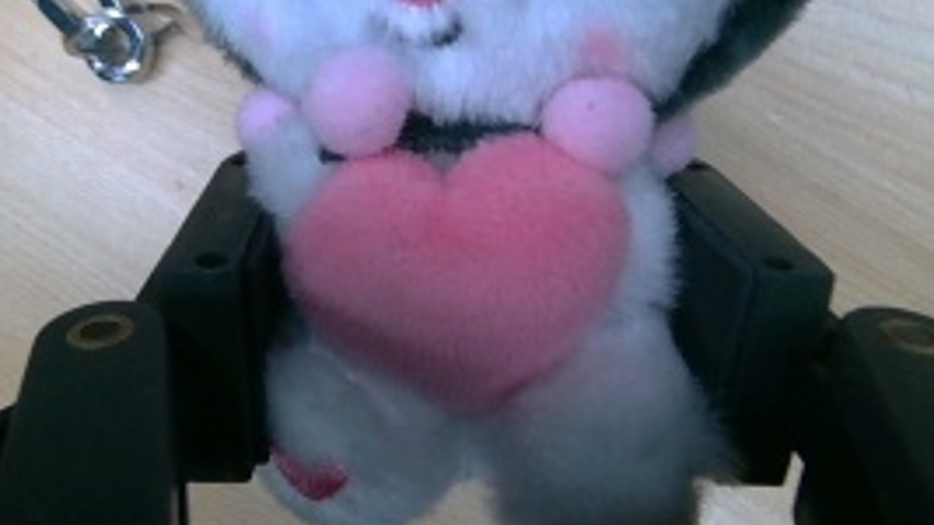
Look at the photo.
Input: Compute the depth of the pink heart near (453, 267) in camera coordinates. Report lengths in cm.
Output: 7.4
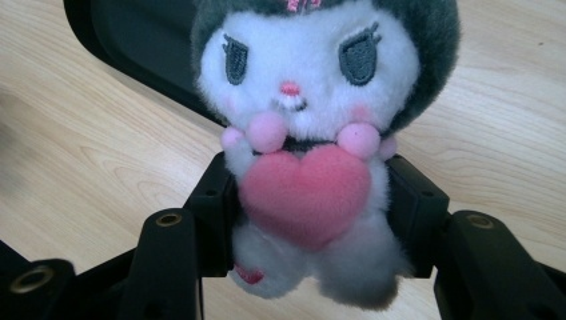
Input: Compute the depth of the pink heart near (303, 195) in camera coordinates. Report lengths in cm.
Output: 7.4
